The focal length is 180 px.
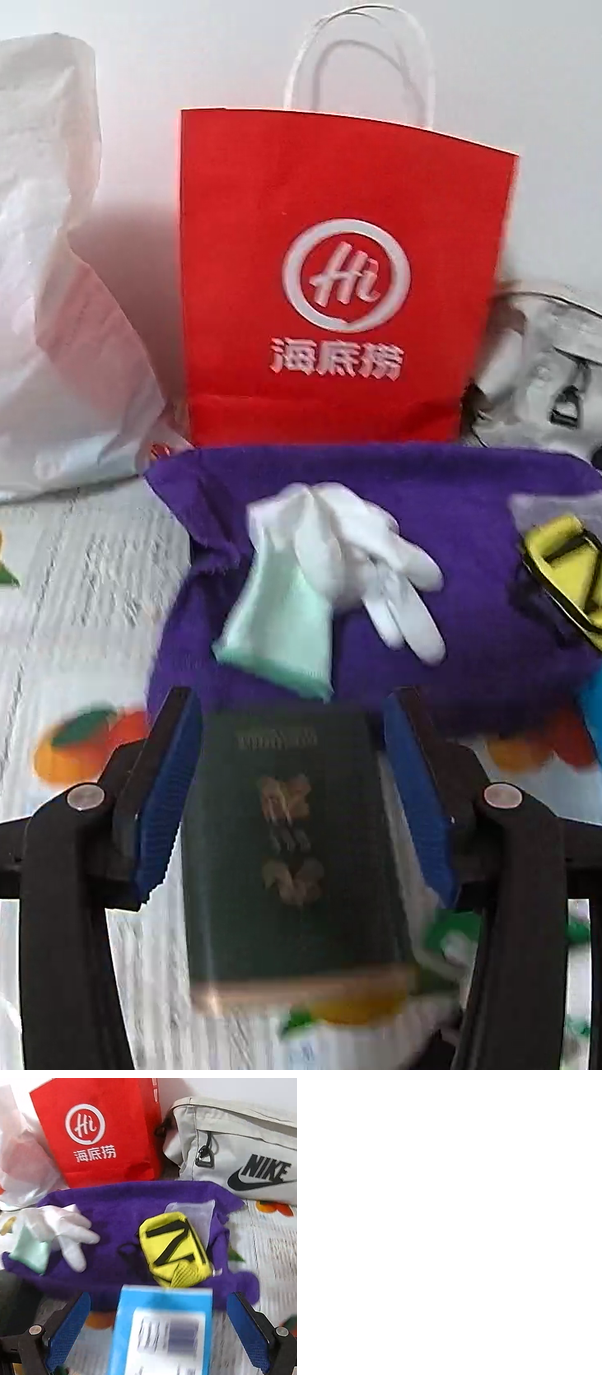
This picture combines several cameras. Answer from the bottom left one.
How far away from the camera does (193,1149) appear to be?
301 millimetres

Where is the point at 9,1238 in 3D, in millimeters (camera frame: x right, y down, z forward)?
(-340, 20, 350)

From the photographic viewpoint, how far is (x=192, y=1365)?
0.113 metres

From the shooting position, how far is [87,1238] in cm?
26.6

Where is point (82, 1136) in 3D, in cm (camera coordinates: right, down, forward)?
(-12.8, -17.5, 30.7)

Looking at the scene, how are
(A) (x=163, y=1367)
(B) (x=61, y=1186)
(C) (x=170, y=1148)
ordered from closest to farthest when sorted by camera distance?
(A) (x=163, y=1367), (C) (x=170, y=1148), (B) (x=61, y=1186)

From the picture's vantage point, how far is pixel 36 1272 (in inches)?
9.81

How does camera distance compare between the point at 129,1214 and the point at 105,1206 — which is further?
the point at 105,1206

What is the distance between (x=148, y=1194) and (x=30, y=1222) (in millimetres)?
210

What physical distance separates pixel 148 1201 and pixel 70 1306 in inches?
10.49

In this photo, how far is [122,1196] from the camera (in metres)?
0.344

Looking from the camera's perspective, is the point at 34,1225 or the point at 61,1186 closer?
the point at 34,1225

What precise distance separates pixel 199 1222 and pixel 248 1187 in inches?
5.04

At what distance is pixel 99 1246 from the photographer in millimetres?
283

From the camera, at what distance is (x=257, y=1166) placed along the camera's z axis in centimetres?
25.6

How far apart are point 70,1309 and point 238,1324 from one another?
9.3cm

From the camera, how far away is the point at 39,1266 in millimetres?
253

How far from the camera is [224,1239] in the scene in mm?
222

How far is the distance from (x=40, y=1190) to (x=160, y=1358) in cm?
42.7

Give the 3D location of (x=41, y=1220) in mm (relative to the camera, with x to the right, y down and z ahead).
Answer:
(-163, -11, 246)

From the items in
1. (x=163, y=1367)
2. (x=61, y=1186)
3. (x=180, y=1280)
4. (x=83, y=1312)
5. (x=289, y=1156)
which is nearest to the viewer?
(x=83, y=1312)

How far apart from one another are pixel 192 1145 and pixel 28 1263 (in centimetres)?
34.4
